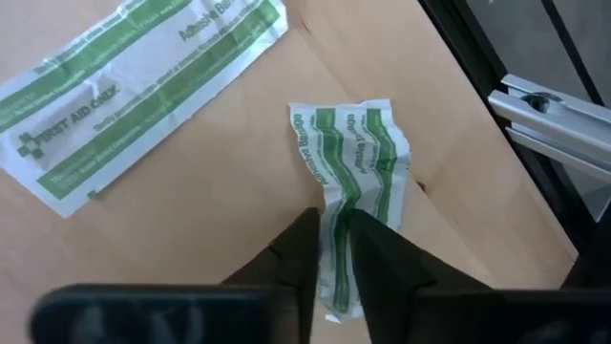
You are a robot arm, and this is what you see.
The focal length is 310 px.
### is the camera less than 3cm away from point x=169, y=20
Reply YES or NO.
NO

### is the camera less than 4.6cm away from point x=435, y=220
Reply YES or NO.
NO

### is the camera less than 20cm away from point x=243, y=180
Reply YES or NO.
YES

